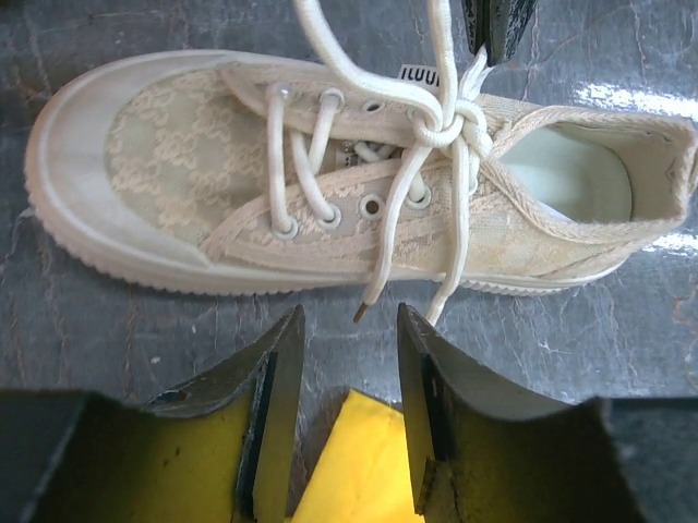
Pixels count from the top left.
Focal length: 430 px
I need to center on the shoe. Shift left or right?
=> Left
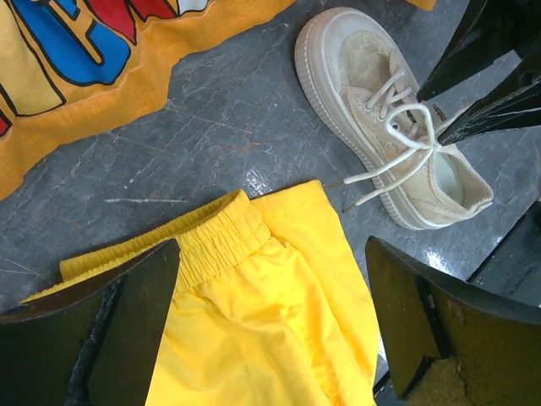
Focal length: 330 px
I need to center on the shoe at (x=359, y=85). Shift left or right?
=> Right
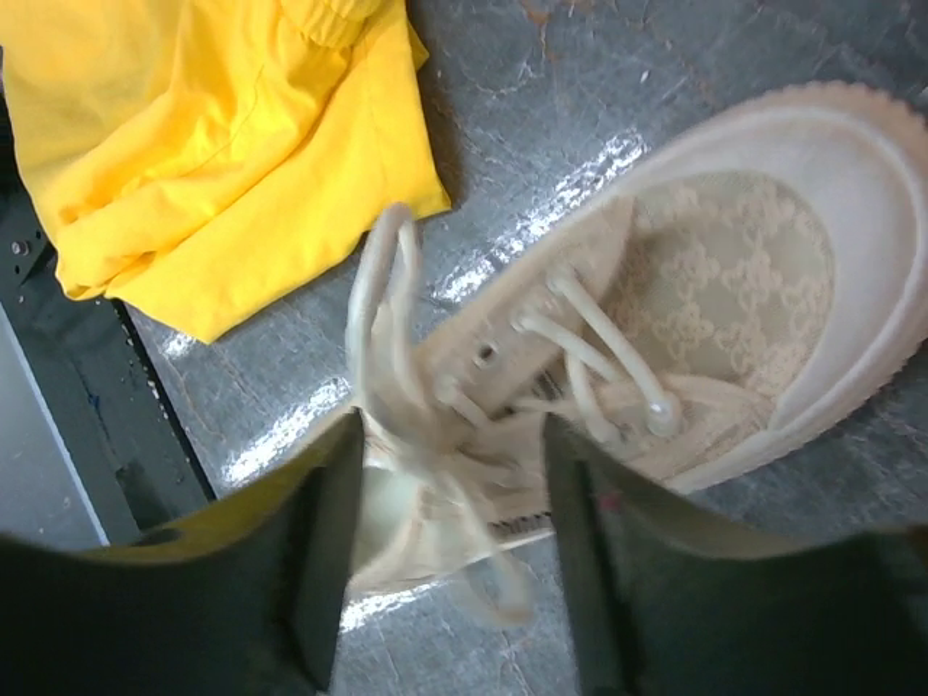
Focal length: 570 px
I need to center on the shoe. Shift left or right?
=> Right
